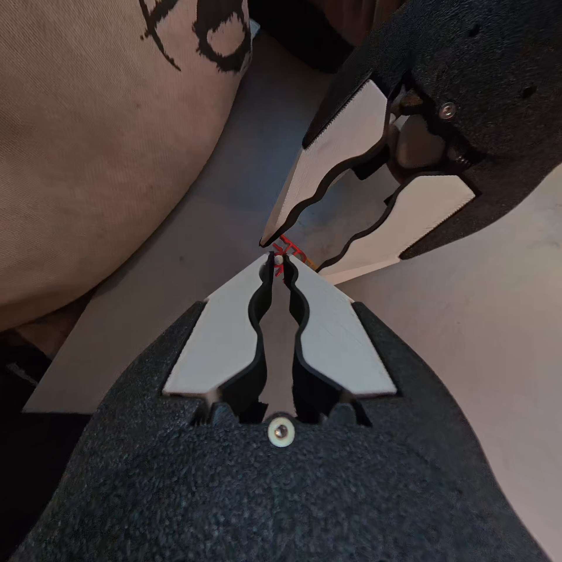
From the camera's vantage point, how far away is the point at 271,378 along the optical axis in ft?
0.59

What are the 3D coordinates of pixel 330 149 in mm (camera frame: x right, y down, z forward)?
(26, -68, 121)

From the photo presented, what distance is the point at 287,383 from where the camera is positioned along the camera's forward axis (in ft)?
0.59

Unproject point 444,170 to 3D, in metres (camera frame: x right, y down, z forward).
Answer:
(0.077, -0.052, 0.111)

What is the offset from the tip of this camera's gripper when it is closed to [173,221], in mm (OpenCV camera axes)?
(-92, -37, 50)

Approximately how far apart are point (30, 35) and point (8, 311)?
0.505 ft

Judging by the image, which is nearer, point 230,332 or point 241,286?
point 230,332

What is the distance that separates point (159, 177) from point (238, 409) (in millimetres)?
180

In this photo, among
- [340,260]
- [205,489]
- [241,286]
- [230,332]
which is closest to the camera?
[205,489]

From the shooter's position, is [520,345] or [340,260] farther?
[520,345]

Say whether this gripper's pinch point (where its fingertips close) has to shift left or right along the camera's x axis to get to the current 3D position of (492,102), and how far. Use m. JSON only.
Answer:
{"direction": "right", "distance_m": 0.082}

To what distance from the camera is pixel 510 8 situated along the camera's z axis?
0.272 feet

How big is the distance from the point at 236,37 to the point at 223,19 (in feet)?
0.05

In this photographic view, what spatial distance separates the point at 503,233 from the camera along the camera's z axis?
0.693 ft

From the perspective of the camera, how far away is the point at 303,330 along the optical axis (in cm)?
8.3

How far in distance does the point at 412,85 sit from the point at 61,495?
0.563 ft

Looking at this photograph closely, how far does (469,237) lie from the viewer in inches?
8.24

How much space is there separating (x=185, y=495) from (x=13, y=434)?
20.5 centimetres

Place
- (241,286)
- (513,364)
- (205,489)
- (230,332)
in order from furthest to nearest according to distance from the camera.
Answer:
(513,364) → (241,286) → (230,332) → (205,489)

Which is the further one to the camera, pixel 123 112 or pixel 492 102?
pixel 123 112

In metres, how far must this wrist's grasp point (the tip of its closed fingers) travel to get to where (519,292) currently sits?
0.21

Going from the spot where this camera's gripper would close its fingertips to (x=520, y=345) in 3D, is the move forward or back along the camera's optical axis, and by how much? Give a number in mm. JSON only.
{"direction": "forward", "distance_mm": 40}

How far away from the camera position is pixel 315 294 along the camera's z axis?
101 mm

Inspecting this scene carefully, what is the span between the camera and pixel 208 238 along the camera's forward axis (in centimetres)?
20.1

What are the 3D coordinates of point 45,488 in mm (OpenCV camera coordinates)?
(-147, 130, 147)

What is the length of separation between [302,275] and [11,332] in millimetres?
247

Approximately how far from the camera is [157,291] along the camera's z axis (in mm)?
191
